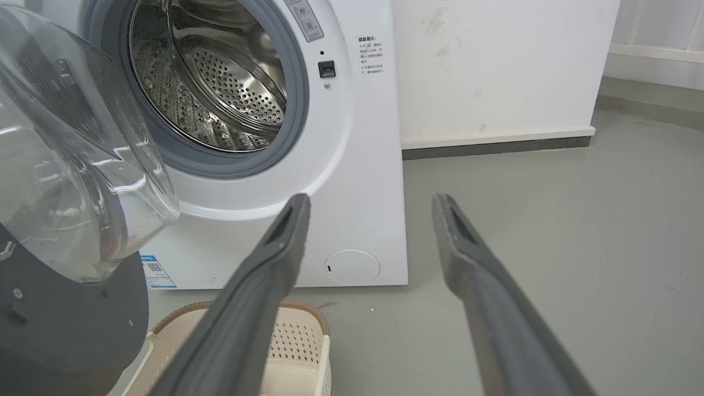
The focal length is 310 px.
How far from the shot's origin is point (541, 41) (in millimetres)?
876

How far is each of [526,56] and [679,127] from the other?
0.746m

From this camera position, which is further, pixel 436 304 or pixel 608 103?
pixel 608 103

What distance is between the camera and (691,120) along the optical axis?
108.6 centimetres

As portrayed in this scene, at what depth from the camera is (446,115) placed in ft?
3.400

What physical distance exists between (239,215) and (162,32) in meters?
0.512

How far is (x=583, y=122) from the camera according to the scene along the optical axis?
100.2 cm

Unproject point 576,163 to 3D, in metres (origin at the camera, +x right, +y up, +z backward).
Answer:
(0.742, 0.115, -0.989)

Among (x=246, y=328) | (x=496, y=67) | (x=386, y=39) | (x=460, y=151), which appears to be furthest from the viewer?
(x=460, y=151)

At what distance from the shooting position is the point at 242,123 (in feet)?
2.834

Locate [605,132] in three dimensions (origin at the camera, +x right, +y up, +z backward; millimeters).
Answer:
(967, 251, -1121)

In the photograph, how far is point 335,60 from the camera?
0.425 metres

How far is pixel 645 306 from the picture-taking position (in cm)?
57.4

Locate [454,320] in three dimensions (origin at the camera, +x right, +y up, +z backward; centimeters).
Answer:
(20.3, -24.5, -62.4)

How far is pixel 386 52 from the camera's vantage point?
394 millimetres

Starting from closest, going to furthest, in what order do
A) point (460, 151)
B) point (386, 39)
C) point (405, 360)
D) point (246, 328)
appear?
1. point (246, 328)
2. point (386, 39)
3. point (405, 360)
4. point (460, 151)

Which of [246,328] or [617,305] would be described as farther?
[617,305]

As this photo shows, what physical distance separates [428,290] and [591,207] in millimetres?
534

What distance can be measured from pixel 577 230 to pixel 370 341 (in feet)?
1.919

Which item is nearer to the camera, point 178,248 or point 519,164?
point 178,248

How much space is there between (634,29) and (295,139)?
5.227 feet

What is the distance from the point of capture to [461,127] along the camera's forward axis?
3.462 feet

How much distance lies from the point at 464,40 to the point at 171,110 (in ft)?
2.685
